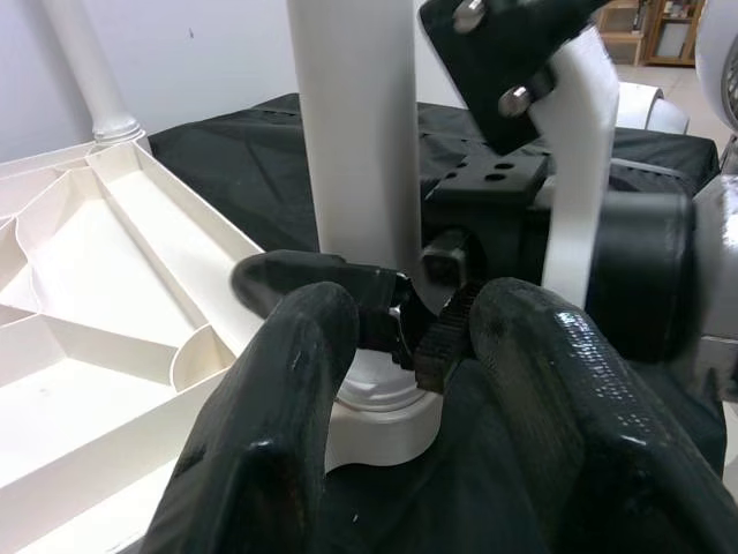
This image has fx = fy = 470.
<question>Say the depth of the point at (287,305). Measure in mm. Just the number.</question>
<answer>84</answer>
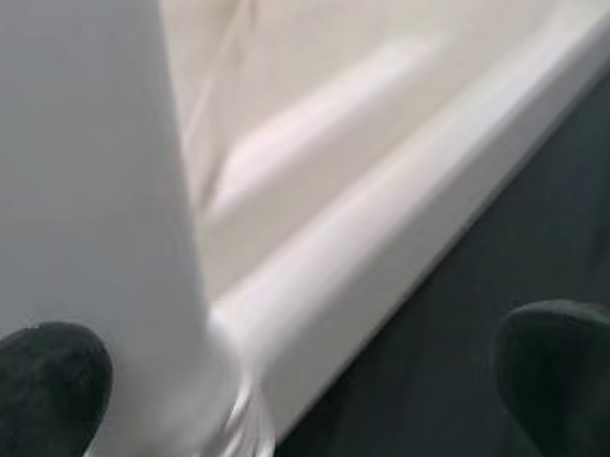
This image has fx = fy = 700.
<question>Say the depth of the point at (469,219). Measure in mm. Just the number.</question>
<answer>244</answer>
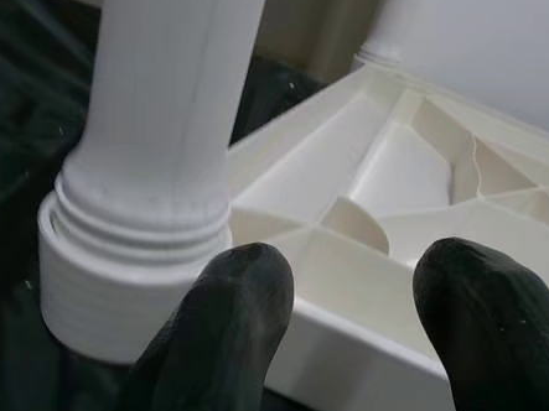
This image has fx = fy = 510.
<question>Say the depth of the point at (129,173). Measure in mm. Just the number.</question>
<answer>136</answer>
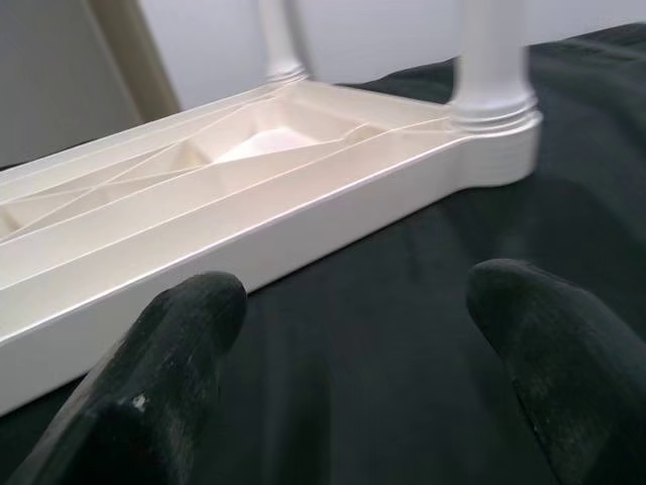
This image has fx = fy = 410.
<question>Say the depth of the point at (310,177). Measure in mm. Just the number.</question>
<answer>237</answer>
